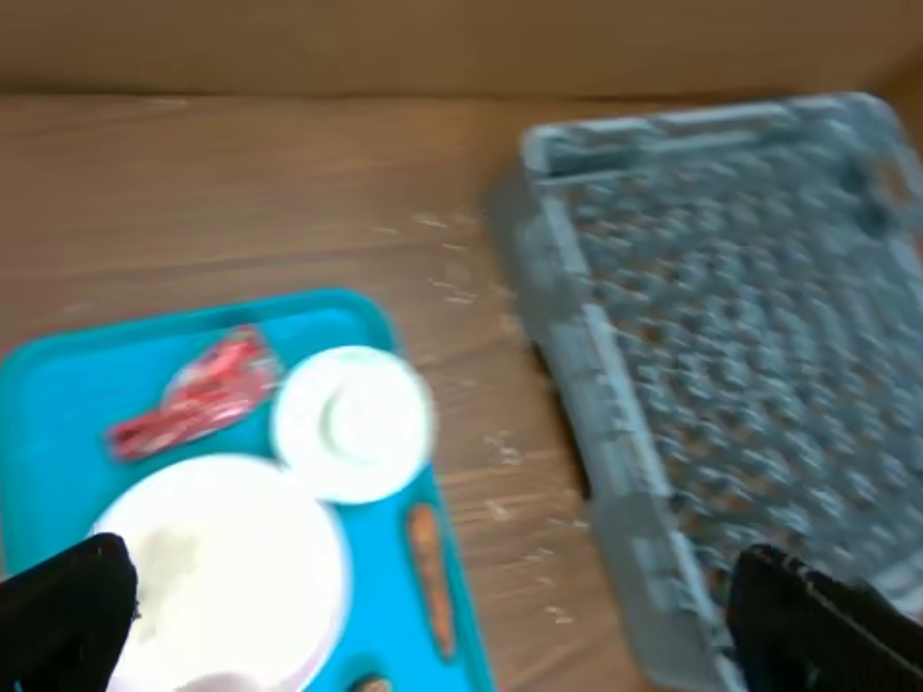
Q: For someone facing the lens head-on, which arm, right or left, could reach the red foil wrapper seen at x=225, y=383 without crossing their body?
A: right
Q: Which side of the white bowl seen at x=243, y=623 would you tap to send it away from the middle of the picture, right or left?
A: right
